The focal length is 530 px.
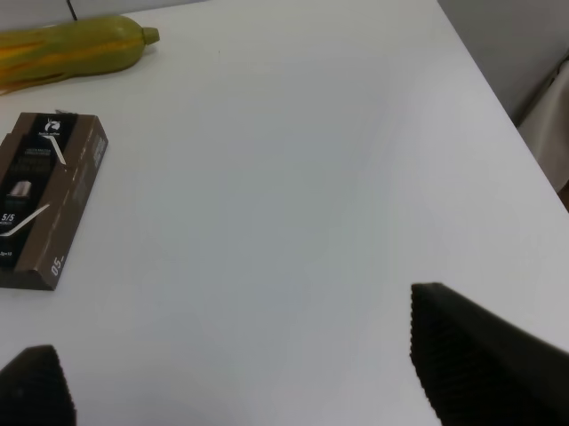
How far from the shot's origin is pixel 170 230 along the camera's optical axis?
381mm

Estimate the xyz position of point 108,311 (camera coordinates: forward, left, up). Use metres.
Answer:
(0.341, 0.110, -0.060)

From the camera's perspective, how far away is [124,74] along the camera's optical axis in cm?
49.5

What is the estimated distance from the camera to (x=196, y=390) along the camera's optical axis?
12.13 inches

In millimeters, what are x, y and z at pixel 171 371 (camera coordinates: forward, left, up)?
(315, 65, -91)

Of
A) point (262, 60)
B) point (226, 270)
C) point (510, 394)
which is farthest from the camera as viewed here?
point (262, 60)

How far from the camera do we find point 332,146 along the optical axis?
0.432 m

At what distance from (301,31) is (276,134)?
5.94 inches

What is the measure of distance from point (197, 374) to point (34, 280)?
4.76 inches

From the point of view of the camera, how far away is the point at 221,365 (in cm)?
31.7

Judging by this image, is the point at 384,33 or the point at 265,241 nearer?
the point at 265,241

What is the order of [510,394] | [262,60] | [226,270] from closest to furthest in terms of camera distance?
1. [510,394]
2. [226,270]
3. [262,60]

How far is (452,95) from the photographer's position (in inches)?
18.42

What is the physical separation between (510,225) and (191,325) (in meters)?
0.229

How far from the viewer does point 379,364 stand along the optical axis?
316 millimetres

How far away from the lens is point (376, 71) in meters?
0.492

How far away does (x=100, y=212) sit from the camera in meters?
0.392

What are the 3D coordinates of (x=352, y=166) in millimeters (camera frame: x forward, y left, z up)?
(417, -55, 39)

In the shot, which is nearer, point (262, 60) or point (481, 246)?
point (481, 246)

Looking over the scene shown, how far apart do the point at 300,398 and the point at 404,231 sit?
0.459ft

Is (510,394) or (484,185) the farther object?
(484,185)

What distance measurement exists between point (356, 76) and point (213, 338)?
280 mm

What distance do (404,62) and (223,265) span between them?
10.66 inches
